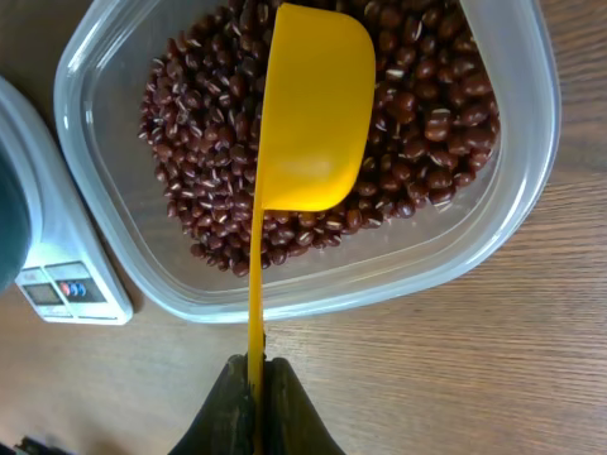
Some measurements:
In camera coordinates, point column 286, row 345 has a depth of 25.2 centimetres.
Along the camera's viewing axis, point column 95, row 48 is 22.4 centimetres out.
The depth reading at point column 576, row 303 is 16.5 centimetres.
